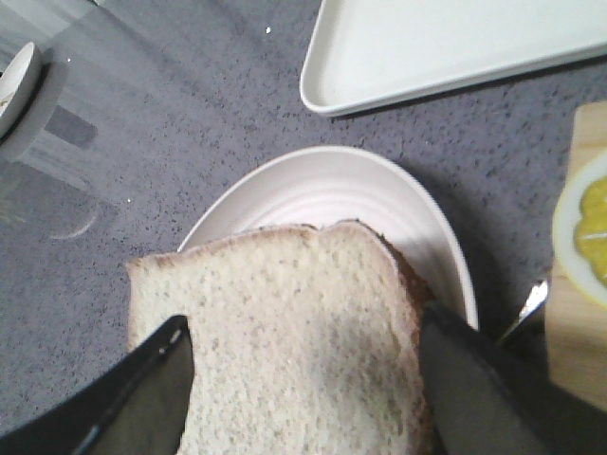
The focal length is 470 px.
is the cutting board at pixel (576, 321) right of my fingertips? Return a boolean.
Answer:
True
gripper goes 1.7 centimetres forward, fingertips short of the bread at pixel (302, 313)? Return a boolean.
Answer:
True
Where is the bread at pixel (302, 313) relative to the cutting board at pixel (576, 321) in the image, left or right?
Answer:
Left
